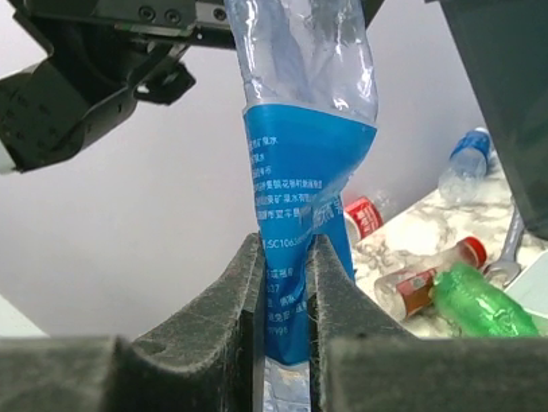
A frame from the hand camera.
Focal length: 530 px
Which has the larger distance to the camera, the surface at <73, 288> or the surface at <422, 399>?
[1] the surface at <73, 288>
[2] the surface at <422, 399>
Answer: 1
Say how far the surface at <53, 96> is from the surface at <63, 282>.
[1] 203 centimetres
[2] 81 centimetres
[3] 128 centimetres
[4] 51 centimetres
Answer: 4
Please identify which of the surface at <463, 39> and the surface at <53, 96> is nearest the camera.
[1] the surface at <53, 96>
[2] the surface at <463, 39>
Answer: 1
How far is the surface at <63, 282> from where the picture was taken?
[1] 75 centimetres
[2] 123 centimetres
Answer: 1
